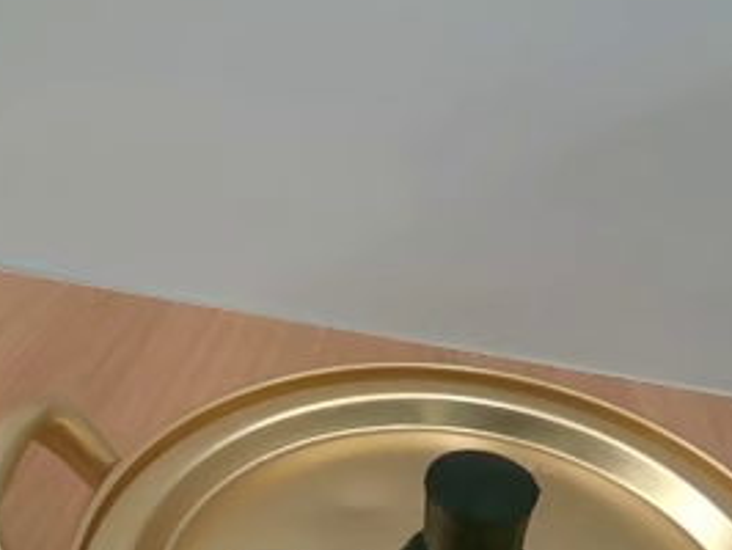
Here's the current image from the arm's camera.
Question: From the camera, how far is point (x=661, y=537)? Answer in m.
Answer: 0.253 meters

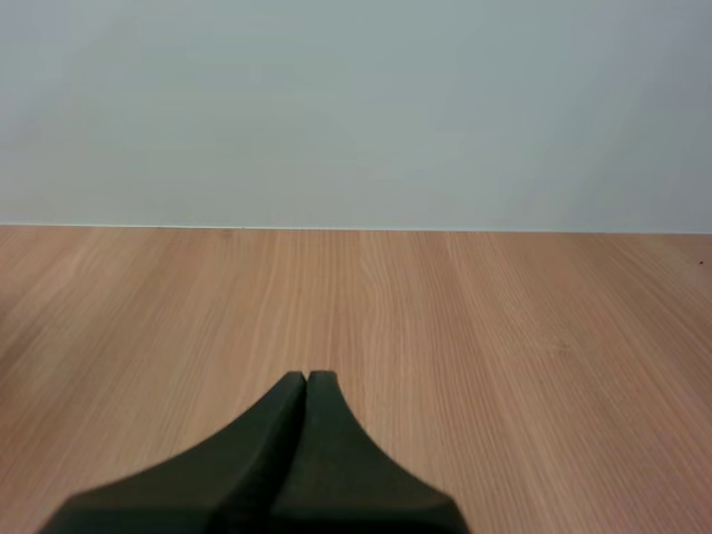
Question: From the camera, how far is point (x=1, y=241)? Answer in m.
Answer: 0.404 meters

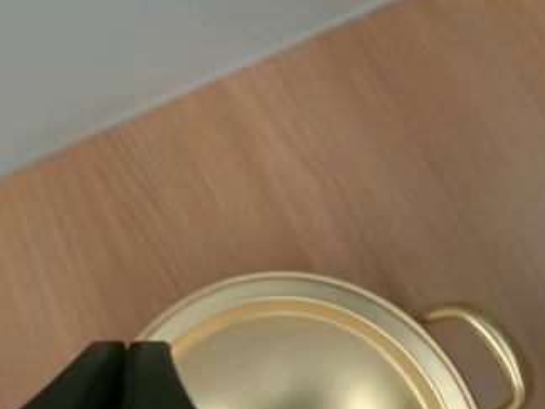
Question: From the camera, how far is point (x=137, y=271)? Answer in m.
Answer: 0.371 meters

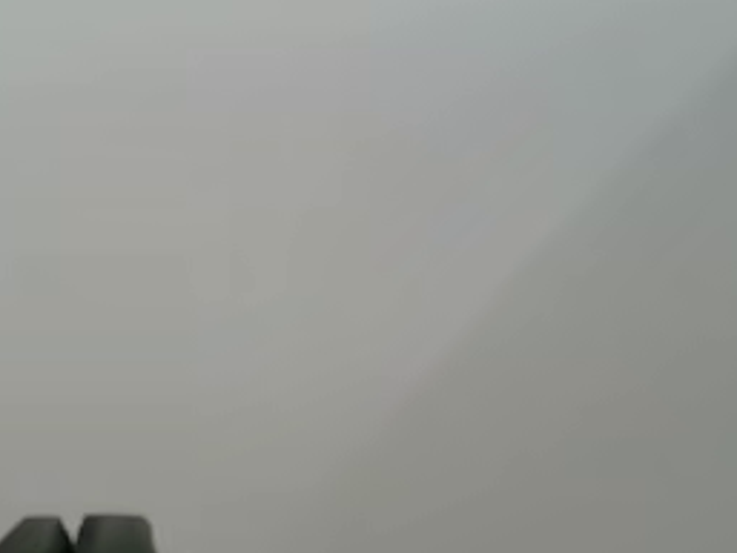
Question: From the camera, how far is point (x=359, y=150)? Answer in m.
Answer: 0.487 meters

